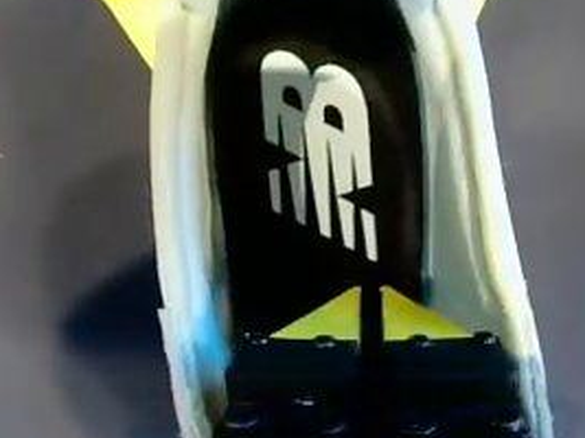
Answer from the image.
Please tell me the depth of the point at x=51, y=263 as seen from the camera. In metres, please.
~0.173 m.
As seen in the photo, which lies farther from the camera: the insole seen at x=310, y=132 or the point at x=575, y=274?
The point at x=575, y=274.
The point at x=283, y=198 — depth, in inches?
~4.9 in.
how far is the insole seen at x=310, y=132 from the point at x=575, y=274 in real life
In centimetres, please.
~14.1 cm.
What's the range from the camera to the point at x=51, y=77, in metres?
~0.161 m.
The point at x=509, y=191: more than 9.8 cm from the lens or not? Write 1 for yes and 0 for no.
1
